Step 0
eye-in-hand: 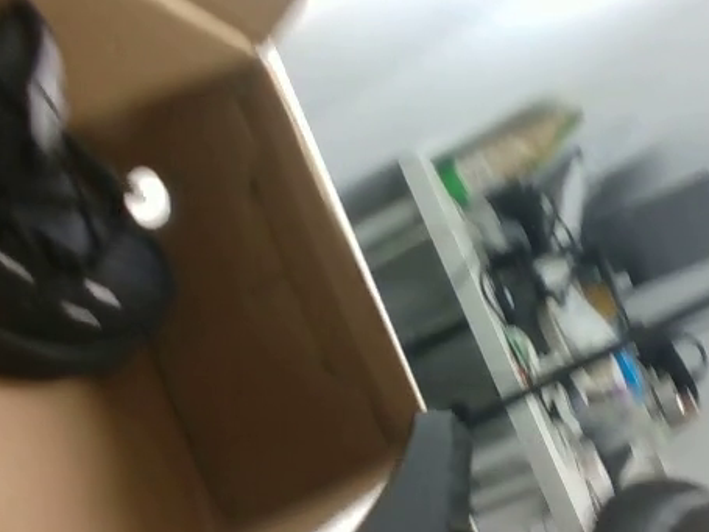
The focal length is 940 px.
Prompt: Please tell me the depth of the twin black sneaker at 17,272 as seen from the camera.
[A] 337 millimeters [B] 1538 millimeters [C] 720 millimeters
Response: A

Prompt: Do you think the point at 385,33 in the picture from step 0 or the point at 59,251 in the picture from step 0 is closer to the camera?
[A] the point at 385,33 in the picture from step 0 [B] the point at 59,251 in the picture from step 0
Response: B

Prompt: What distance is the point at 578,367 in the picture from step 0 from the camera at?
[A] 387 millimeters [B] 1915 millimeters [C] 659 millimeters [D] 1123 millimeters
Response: D

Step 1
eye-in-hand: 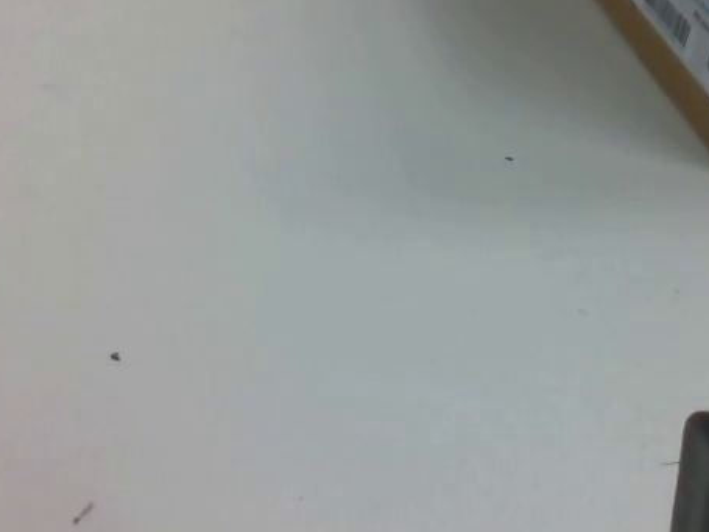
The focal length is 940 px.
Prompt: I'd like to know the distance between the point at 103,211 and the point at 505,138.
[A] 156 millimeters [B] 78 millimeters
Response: A

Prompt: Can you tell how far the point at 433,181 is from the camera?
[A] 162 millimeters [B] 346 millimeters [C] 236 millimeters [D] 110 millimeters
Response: B

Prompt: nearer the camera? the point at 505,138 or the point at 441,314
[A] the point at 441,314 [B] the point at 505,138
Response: A

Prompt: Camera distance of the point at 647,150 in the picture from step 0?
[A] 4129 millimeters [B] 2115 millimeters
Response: B

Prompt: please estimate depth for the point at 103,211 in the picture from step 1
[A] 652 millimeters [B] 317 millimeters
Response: B

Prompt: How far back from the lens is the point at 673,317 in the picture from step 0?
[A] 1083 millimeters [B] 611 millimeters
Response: A

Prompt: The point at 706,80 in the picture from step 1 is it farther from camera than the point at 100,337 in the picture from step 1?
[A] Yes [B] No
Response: A

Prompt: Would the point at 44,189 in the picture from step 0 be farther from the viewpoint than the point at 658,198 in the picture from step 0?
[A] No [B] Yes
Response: A

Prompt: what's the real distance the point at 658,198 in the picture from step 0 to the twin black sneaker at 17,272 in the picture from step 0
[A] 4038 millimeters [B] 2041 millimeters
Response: B

